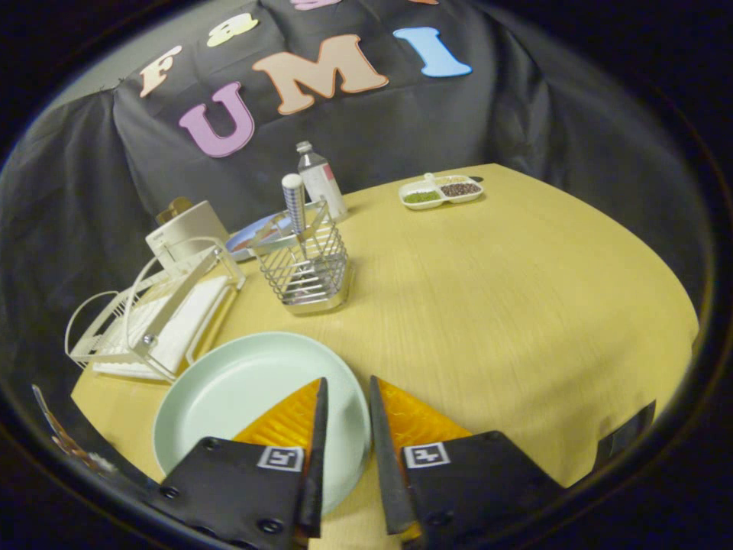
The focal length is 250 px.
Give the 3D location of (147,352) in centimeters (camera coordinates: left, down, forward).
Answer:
(21.9, 8.7, 16.7)

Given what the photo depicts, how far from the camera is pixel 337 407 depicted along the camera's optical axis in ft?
0.472

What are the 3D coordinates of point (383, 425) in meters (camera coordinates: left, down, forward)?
(-0.008, 0.072, 0.087)

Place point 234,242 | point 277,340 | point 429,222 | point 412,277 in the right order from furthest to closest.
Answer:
1. point 234,242
2. point 429,222
3. point 412,277
4. point 277,340

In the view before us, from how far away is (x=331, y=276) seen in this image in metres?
0.247

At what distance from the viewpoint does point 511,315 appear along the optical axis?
0.564 ft

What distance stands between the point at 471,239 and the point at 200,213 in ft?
2.040

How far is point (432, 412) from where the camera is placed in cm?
9.6

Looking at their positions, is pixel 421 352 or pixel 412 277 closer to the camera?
pixel 421 352

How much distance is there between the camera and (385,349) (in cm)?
18.8

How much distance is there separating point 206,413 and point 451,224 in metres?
0.388

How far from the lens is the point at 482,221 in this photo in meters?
0.313

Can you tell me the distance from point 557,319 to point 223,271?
22.21 inches

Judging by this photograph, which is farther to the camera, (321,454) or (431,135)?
(431,135)

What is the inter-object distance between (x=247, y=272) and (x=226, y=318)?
0.144 m

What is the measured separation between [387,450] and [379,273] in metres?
0.226

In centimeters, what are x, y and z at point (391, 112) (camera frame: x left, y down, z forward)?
(-8.2, -54.1, 57.8)

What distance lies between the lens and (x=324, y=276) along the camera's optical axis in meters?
0.248

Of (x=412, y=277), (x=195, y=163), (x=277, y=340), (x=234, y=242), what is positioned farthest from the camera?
(x=195, y=163)

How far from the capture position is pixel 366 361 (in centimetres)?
18.3

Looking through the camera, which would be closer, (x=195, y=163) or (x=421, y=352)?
(x=421, y=352)

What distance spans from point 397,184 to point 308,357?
567mm

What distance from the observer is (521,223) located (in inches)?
10.91
